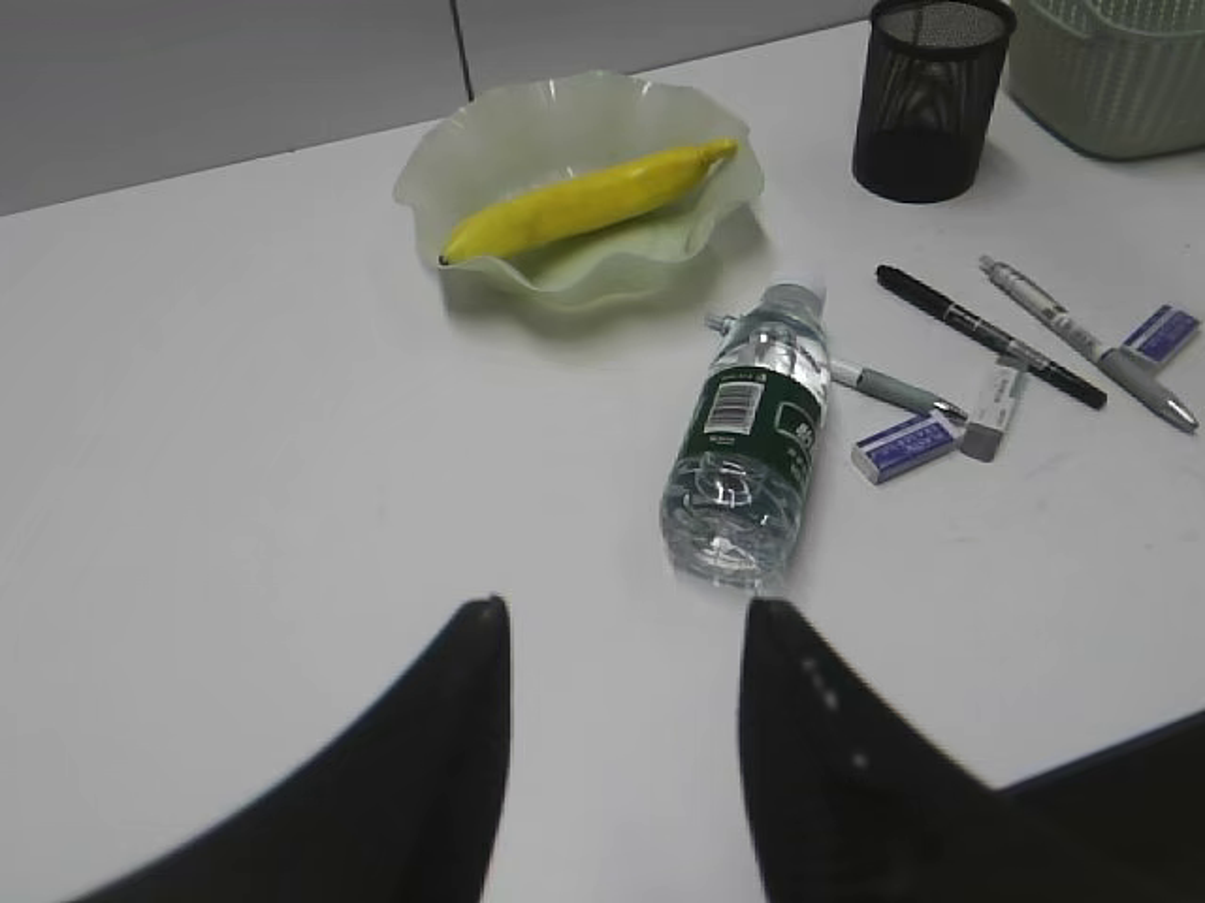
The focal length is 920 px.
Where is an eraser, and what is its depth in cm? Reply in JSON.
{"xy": [927, 437], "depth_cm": 44.4}
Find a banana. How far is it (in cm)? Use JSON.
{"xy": [599, 198], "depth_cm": 55.6}
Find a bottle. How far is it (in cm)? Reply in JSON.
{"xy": [735, 497], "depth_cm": 37.5}
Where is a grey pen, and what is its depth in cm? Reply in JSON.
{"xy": [1123, 367], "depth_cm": 46.8}
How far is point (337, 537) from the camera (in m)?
0.44
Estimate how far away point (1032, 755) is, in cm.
35.0
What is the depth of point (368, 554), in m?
0.43
